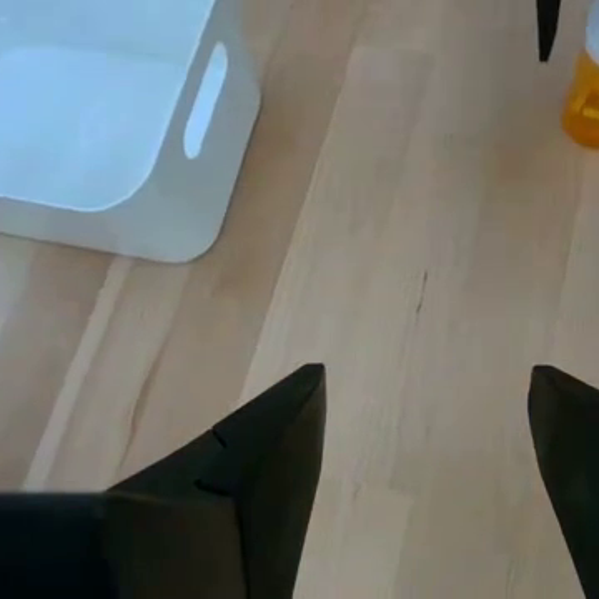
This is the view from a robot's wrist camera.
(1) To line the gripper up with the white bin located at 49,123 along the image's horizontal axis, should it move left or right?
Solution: Left.
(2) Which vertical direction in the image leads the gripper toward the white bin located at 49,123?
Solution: Up.
